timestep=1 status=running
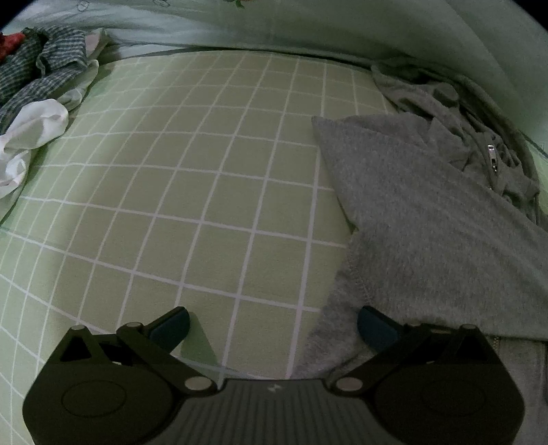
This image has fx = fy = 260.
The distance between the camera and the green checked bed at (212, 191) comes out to 18.6 cm.
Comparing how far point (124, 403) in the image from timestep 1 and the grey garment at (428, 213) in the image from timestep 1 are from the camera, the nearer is point (124, 403) in the image from timestep 1.
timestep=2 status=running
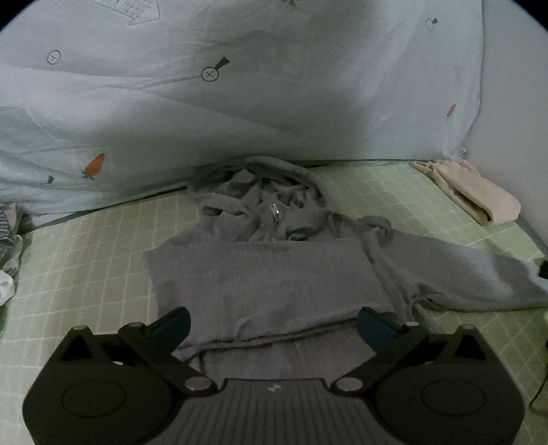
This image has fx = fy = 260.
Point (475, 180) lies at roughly 45.0 cm from the camera.
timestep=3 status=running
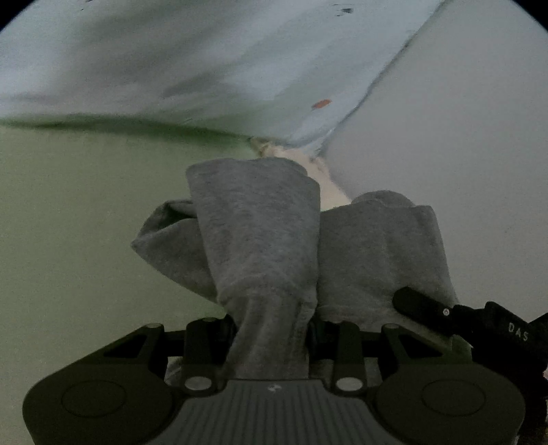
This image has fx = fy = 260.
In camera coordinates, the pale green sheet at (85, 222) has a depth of 22.1 cm.
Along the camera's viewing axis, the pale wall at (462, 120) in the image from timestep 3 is 39.5 cm out.
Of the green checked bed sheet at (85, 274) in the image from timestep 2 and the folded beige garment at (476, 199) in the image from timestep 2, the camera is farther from the folded beige garment.
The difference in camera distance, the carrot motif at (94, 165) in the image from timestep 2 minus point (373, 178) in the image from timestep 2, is -13.9 cm.
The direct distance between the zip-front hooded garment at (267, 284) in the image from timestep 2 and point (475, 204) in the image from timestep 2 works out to 47.8 cm.
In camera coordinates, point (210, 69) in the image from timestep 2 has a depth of 32.9 cm.
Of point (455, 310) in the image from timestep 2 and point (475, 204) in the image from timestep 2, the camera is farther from point (475, 204) in the image from timestep 2.
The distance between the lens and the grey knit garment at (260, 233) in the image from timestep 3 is 11.6 cm.
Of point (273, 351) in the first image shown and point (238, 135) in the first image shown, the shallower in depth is point (273, 351) in the first image shown.
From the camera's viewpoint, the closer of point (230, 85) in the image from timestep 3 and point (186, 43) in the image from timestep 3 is point (186, 43) in the image from timestep 3.
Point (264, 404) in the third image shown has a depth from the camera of 5.1 cm.
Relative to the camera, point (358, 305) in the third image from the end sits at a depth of 14.6 cm.
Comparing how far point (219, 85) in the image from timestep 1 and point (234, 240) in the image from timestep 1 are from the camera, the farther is point (219, 85) in the image from timestep 1.
